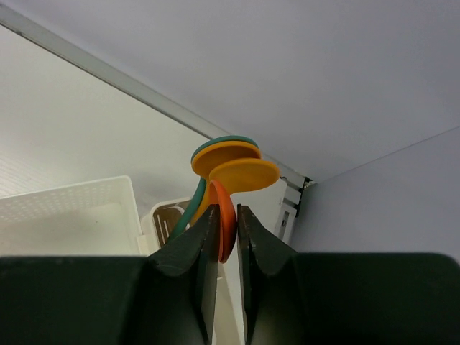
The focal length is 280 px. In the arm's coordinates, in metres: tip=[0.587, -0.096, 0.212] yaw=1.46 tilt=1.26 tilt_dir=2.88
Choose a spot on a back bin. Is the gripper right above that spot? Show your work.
Back bin: at (167, 215)
Spot straight below the gripper: (152, 247)
Offset right in the image ≈ -0.017 m, ignoring height (the point only appears right of the landing spot because of the viewpoint)
Offset up in the image ≈ 0.008 m
Image right, in the arm's axes = (cos(yaw), sin(yaw)) = (cos(1.46), sin(1.46)) = (0.111, 0.994)
Image up, in the arm's axes = (-sin(yaw), cos(yaw)) = (-0.994, 0.111)
Move = offset right × image right + offset up × image up = -0.017 × (0.111, 0.994) + 0.008 × (-0.994, 0.111) = (-0.010, -0.016) m
Target = tip + move = (0.587, -0.096) + (-0.010, -0.016) = (0.577, -0.112) m
Length of the move = √((-0.010)² + (-0.016)²) = 0.019 m
Lined up (within 0.02 m)? 0.019 < 0.02, so yes
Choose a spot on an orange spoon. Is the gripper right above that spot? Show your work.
Orange spoon: at (226, 215)
Spot straight below the gripper: (152, 247)
Offset right in the image ≈ -0.007 m, ignoring height (the point only appears right of the landing spot because of the viewpoint)
Offset up in the image ≈ -0.007 m, ignoring height (the point only appears above the landing spot because of the viewpoint)
Image right, in the arm's axes = (cos(yaw), sin(yaw)) = (cos(1.46), sin(1.46)) = (0.111, 0.994)
Image up, in the arm's axes = (-sin(yaw), cos(yaw)) = (-0.994, 0.111)
Move = offset right × image right + offset up × image up = -0.007 × (0.111, 0.994) + (-0.007) × (-0.994, 0.111) = (0.006, -0.008) m
Target = tip + move = (0.587, -0.096) + (0.006, -0.008) = (0.593, -0.104) m
Length of the move = √(0.006² + (-0.008)²) = 0.010 m
Lined up (within 0.02 m)? 0.010 < 0.02, so yes
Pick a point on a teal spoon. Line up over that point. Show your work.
Teal spoon: at (190, 208)
Spot straight below the gripper: (152, 247)
Offset right in the image ≈ -0.005 m, ignoring height (the point only appears right of the landing spot because of the viewpoint)
Offset up in the image ≈ 0.010 m
Image right, in the arm's axes = (cos(yaw), sin(yaw)) = (cos(1.46), sin(1.46)) = (0.111, 0.994)
Image up, in the arm's axes = (-sin(yaw), cos(yaw)) = (-0.994, 0.111)
Move = offset right × image right + offset up × image up = -0.005 × (0.111, 0.994) + 0.010 × (-0.994, 0.111) = (-0.010, -0.004) m
Target = tip + move = (0.587, -0.096) + (-0.010, -0.004) = (0.577, -0.100) m
Length of the move = √((-0.010)² + (-0.004)²) = 0.011 m
Lined up already (within 0.02 m)? 0.011 < 0.02, so yes
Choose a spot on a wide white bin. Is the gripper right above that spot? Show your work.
Wide white bin: at (71, 208)
Spot straight below the gripper: (152, 247)
Offset right in the image ≈ -0.087 m
Offset up in the image ≈ 0.031 m
Image right, in the arm's axes = (cos(yaw), sin(yaw)) = (cos(1.46), sin(1.46)) = (0.111, 0.994)
Image up, in the arm's axes = (-sin(yaw), cos(yaw)) = (-0.994, 0.111)
Move = offset right × image right + offset up × image up = -0.087 × (0.111, 0.994) + 0.031 × (-0.994, 0.111) = (-0.040, -0.083) m
Target = tip + move = (0.587, -0.096) + (-0.040, -0.083) = (0.547, -0.179) m
Length of the move = √((-0.040)² + (-0.083)²) = 0.092 m
Lined up (within 0.02 m)? 0.092 ≥ 0.02, so no
